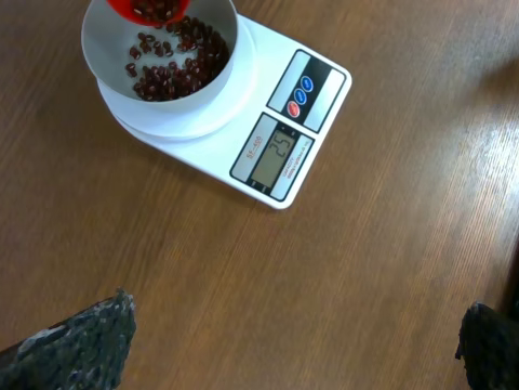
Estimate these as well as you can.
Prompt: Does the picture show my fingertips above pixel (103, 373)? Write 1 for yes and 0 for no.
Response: 1

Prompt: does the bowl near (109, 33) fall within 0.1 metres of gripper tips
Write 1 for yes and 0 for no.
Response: 0

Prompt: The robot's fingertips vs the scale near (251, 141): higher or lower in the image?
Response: lower

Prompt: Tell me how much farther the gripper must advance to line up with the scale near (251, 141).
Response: about 241 millimetres

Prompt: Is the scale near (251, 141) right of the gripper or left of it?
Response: left

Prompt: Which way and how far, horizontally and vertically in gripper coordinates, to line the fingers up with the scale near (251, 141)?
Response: left 47 millimetres / down 25 millimetres

